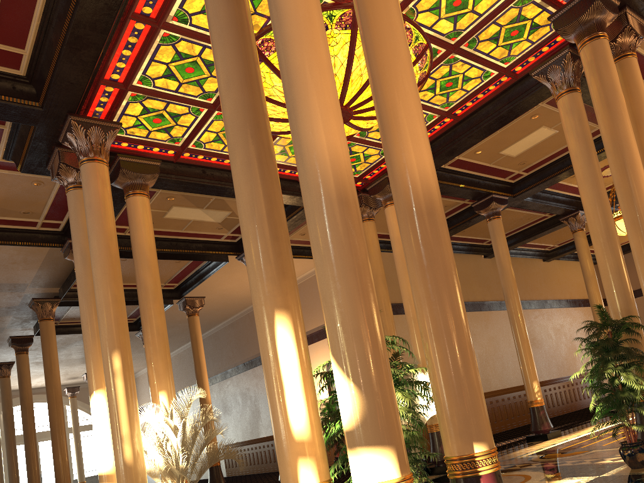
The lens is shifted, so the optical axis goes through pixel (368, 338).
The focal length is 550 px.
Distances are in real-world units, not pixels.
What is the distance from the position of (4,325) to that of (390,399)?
18025 mm

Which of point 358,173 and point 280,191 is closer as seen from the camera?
point 280,191

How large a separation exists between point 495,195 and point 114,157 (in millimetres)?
8341

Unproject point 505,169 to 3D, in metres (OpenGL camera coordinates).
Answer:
(3.14, 3.86, -12.46)

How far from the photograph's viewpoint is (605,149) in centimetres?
683

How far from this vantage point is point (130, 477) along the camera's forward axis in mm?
6715

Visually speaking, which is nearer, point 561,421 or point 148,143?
point 148,143

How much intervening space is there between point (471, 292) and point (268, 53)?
12.5 metres

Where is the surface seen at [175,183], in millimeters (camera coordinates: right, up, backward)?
(-3322, 2699, -9485)

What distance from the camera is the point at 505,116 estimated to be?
945cm

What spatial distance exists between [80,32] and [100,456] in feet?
16.8

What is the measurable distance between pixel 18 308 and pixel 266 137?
1486cm

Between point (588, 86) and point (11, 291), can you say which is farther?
point (11, 291)

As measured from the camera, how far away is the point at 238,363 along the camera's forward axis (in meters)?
22.0

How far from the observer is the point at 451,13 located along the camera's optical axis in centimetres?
710

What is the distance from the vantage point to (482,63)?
8.23 metres

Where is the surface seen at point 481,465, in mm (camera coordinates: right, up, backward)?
(784, -837, -3626)

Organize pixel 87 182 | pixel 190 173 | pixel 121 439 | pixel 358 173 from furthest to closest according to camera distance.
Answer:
pixel 358 173, pixel 190 173, pixel 87 182, pixel 121 439

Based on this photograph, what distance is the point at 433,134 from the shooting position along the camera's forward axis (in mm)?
10176

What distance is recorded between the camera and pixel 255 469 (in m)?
21.3

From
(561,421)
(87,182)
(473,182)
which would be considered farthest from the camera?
(561,421)

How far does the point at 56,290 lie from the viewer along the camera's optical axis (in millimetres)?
14942

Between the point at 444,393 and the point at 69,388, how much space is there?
2976cm
